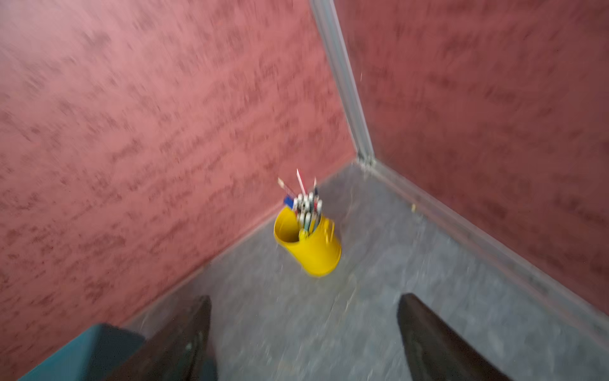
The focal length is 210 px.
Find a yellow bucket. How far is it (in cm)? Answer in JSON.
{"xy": [316, 251], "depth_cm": 38.0}
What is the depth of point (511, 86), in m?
0.225
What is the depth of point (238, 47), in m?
0.409
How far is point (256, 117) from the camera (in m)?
0.484
